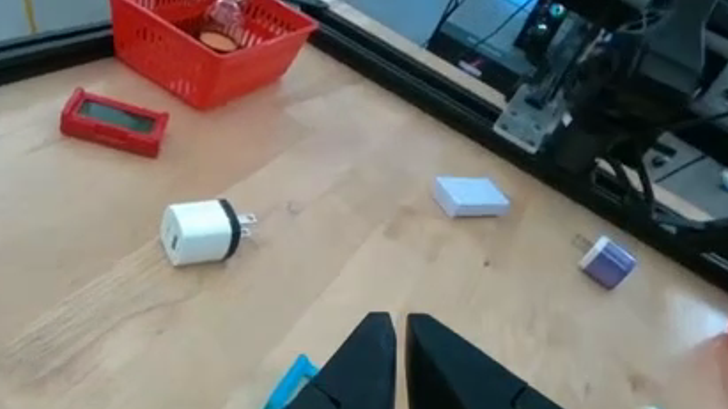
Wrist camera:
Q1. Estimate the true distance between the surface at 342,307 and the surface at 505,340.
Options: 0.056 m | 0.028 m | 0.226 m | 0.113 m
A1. 0.113 m

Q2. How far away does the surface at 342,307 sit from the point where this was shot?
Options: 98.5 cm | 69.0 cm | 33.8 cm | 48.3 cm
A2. 33.8 cm

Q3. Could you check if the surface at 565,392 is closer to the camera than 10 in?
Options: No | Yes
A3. No

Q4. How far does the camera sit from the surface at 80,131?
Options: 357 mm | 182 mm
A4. 357 mm

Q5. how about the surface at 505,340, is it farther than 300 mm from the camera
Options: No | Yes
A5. Yes

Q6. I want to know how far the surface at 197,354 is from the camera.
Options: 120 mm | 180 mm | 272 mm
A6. 272 mm

